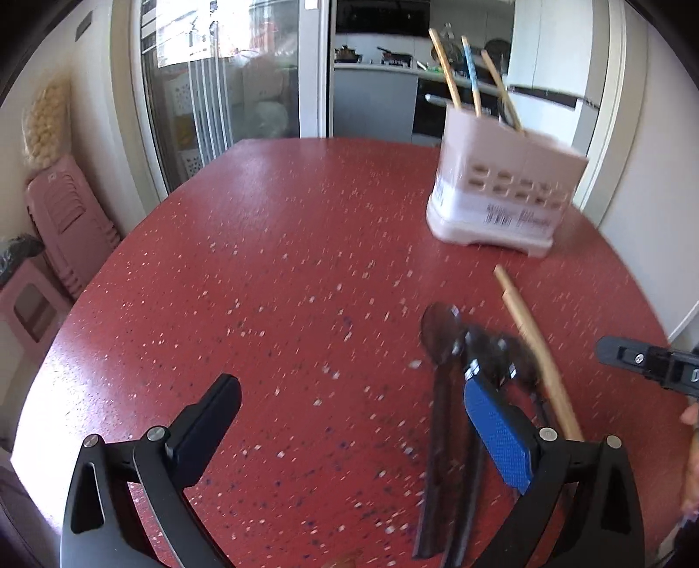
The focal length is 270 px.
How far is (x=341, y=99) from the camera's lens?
1586 millimetres

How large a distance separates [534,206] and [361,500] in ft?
0.932

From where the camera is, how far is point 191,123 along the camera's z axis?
24.70 inches

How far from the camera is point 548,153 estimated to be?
0.166 m

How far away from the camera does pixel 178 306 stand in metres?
0.193

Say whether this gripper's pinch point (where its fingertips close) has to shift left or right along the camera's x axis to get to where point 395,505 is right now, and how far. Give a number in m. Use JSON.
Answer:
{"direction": "right", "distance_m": 0.023}

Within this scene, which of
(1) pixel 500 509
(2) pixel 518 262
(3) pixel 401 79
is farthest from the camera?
(3) pixel 401 79

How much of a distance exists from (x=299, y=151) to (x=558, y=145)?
1.410ft

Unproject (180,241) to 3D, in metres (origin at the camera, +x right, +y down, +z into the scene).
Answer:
(-0.193, -0.065, 0.254)

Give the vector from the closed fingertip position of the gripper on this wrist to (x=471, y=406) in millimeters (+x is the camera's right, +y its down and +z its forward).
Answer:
(50, 10, -33)

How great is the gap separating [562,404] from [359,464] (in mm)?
147

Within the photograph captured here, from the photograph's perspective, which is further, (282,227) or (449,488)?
(282,227)

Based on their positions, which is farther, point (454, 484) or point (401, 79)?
point (401, 79)

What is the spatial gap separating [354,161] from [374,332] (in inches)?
13.59

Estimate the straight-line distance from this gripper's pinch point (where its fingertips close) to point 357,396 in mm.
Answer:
32

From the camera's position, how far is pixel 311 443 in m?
0.132

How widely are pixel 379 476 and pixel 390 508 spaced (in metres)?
0.020

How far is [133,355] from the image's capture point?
0.516 feet

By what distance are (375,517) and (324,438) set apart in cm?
5.4

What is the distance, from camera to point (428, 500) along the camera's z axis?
10.9 cm

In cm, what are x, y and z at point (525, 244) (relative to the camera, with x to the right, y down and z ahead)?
(18.8, -5.9, 24.5)

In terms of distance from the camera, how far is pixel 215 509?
0.099 m

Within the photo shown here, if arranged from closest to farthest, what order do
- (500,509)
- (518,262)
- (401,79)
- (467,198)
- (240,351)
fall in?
1. (500,509)
2. (240,351)
3. (467,198)
4. (518,262)
5. (401,79)

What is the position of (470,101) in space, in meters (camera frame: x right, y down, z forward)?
(0.811, -1.357, 1.351)

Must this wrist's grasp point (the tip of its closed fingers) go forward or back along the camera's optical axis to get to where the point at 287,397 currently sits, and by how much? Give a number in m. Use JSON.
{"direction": "forward", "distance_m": 0.019}

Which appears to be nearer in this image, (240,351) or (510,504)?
(510,504)

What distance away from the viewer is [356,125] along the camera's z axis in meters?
1.724
